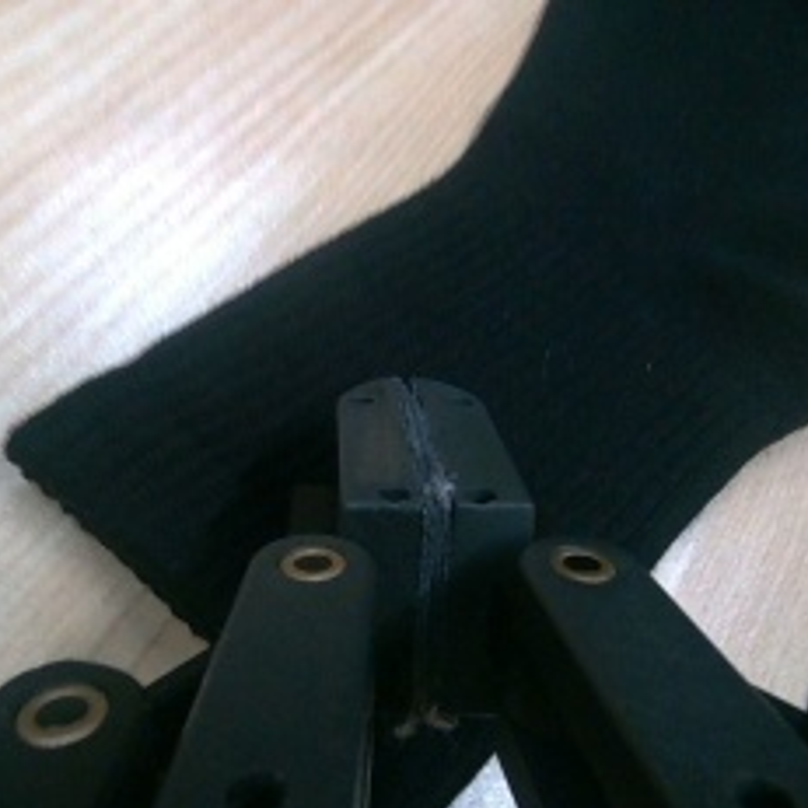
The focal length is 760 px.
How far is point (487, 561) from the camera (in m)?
0.073
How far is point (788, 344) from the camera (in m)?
0.138
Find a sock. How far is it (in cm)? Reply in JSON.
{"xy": [603, 281], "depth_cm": 13.9}
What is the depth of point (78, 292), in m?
0.120
